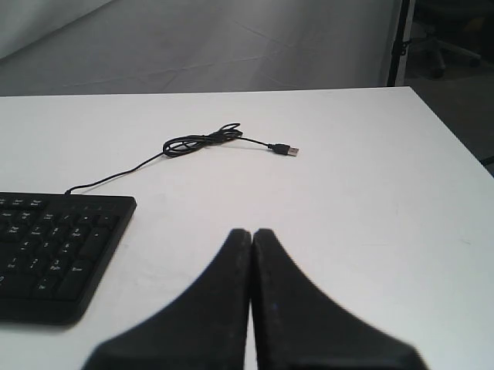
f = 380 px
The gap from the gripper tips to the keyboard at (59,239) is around 11 inches.
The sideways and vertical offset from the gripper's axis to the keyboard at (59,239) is 7 inches to the left and 4 inches down.
